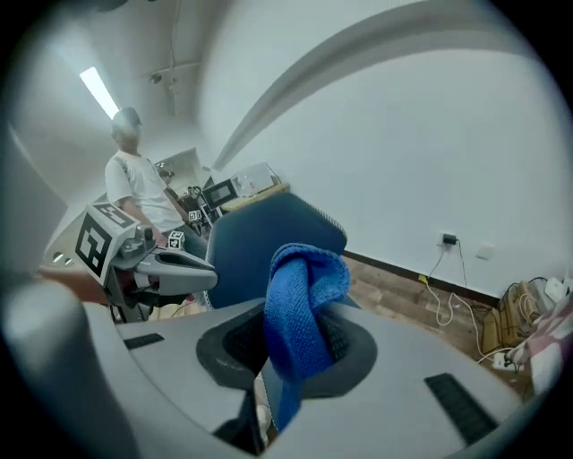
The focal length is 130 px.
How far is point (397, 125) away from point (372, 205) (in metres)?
0.493

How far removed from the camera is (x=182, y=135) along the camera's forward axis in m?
2.183

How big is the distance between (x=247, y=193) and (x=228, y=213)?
954mm

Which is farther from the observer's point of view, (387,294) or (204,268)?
(387,294)

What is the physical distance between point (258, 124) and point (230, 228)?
137.9 cm

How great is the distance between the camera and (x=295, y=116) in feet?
2.789

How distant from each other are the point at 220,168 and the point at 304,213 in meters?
3.080

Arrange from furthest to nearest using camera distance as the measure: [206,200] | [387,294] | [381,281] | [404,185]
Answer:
[206,200], [381,281], [387,294], [404,185]

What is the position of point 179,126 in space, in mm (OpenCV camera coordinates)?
(-2465, -2300, 2069)

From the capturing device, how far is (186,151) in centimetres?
246.4

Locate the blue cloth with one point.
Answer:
(301, 309)

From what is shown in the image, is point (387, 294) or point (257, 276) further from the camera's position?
point (387, 294)

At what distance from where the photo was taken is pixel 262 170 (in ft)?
4.116

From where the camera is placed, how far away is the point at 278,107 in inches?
35.08

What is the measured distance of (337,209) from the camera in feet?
3.463

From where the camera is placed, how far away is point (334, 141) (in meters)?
0.761

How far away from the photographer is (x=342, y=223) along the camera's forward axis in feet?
3.552

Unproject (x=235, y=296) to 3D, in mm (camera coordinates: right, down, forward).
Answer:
(-164, 199, 364)
